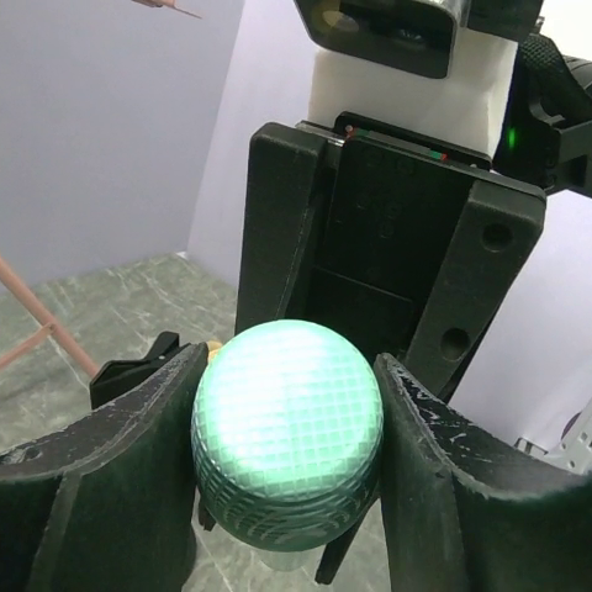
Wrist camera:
true width of the teal microphone = 1.4 inches
distance camera to the teal microphone = 3.8 inches
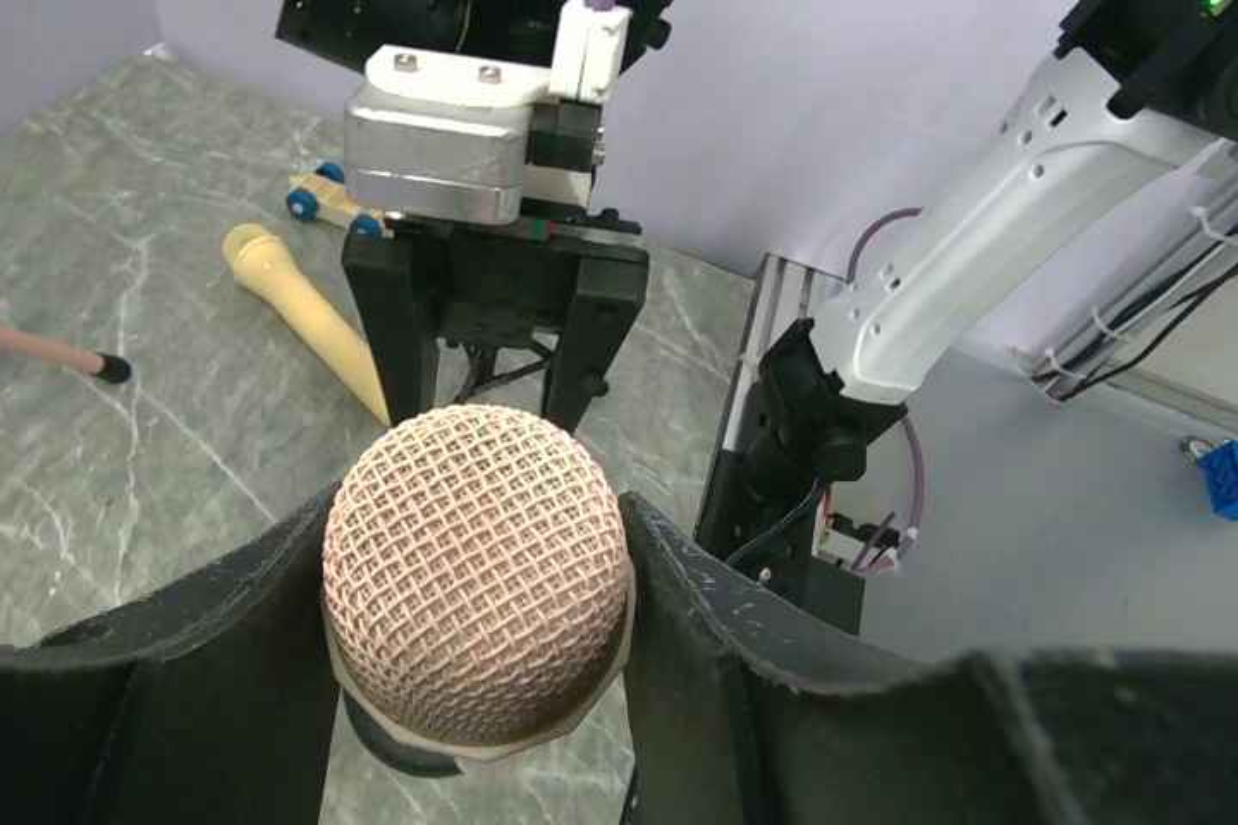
true width of the pale pink microphone = 1.8 inches
distance camera to the pale pink microphone = 3.9 inches
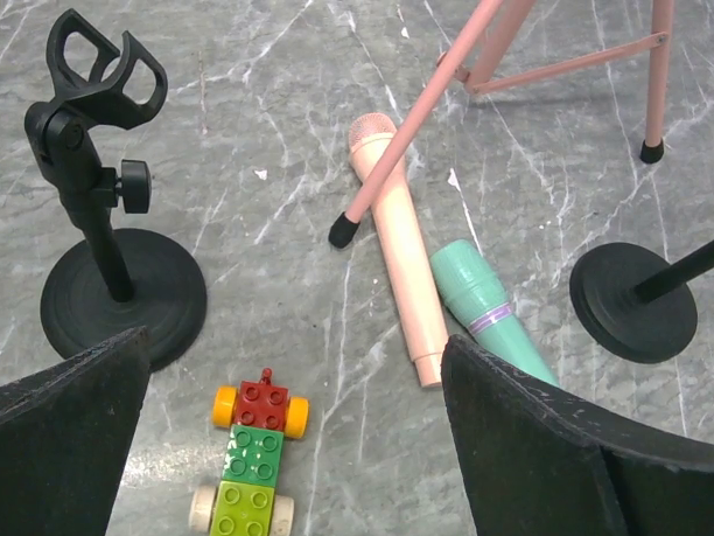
true width of the small block toy near (252, 449) = 1.2 inches
distance camera to the teal microphone near (469, 286) = 14.9 inches
